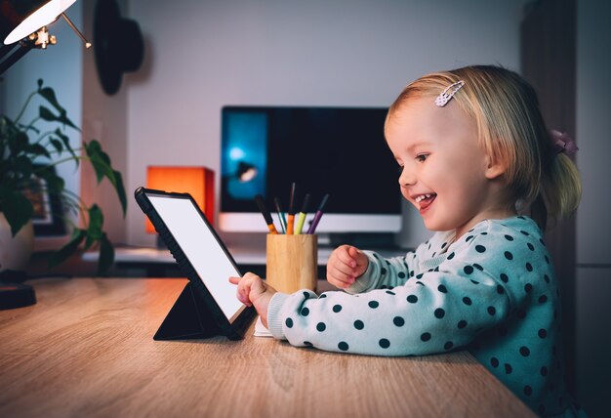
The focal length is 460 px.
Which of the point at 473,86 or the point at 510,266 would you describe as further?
the point at 473,86

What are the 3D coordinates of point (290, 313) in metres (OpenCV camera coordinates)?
(-0.02, 0.12, 0.51)

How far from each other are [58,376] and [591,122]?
71.0 inches

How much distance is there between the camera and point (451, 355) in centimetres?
48

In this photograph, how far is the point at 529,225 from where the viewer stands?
2.09 feet

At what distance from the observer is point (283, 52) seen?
2.08 m

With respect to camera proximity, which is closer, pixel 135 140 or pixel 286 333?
pixel 286 333

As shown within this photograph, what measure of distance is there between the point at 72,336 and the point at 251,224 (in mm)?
1184

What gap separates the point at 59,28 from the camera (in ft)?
5.43

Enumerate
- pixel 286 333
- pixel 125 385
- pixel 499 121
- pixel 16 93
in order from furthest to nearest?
pixel 16 93 → pixel 499 121 → pixel 286 333 → pixel 125 385

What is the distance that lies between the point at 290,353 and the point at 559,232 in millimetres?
1608

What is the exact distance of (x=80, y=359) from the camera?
46 cm

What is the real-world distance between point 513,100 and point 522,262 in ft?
0.82

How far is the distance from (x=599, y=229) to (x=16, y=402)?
1818 mm

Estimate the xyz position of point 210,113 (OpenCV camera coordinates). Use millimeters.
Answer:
(-429, -429, 2088)

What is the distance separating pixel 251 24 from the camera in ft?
6.84

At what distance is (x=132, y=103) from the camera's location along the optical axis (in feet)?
6.86

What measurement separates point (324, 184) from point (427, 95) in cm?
108

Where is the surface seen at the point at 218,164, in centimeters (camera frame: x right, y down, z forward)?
(-40, -20, 210)

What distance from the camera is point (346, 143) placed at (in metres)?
1.76

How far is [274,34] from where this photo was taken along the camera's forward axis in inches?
82.0

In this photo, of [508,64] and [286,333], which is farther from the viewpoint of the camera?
[508,64]

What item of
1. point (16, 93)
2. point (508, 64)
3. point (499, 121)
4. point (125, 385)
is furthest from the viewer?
point (508, 64)
